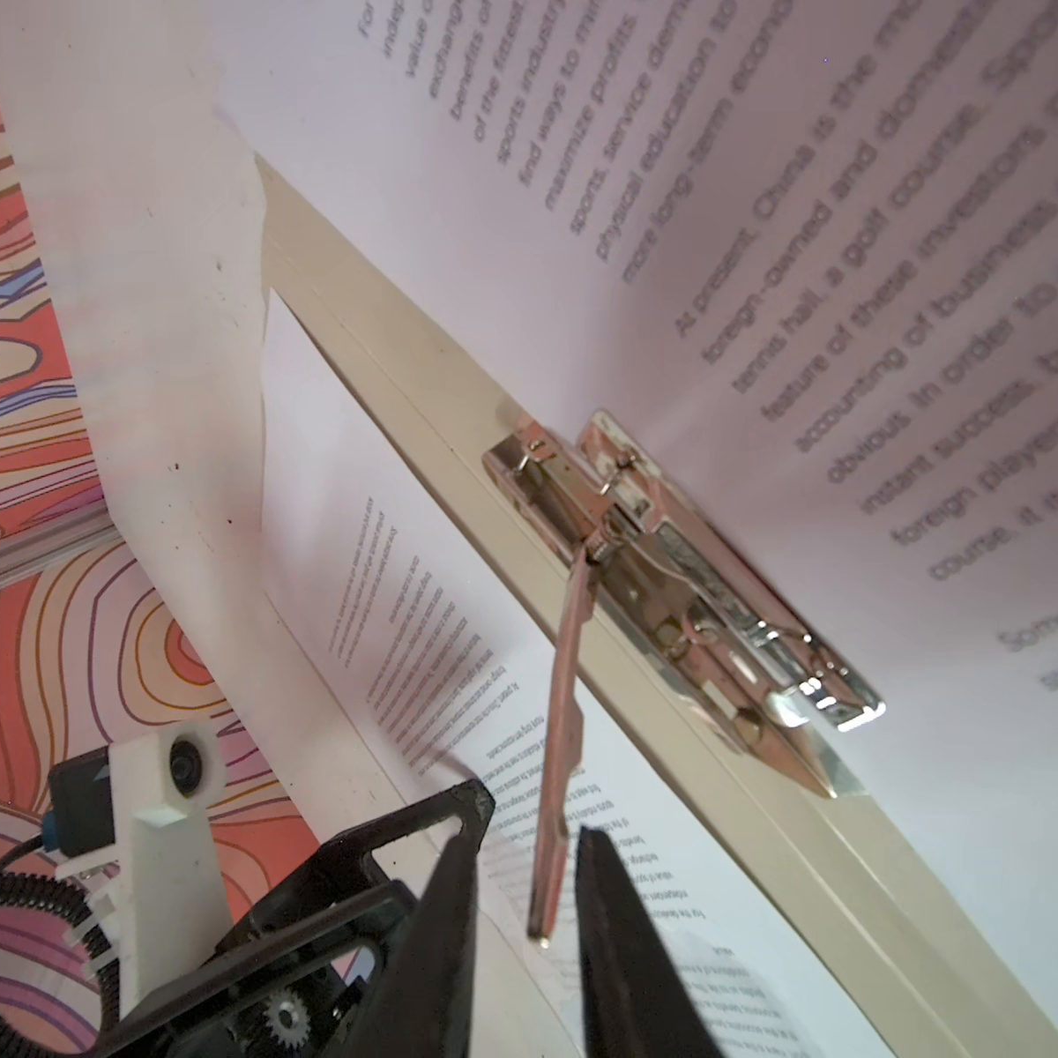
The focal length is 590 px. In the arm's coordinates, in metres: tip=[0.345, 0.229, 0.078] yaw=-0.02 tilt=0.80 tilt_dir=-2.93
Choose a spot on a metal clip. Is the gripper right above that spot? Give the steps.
Metal clip: pixel (695, 567)
Spot straight below the gripper: (704, 660)
Offset right in the picture ≈ -0.007 m
Offset up in the picture ≈ 0.020 m
Picture right, in the arm's axes = (cos(yaw), sin(yaw)) = (cos(-0.02), sin(-0.02)) = (1.000, -0.020)
Picture up, in the arm's axes = (-sin(yaw), cos(yaw)) = (0.020, 1.000)
Move = offset right × picture right + offset up × picture up = -0.007 × (1.000, -0.020) + 0.020 × (0.020, 1.000) = (-0.007, 0.020) m
New position = tip + move = (0.345, 0.229) + (-0.007, 0.020) = (0.338, 0.249) m
Distance to move = √((-0.007)² + 0.020²) = 0.021 m
Lined up (within 0.02 m)? 0.021 ≥ 0.02, so no
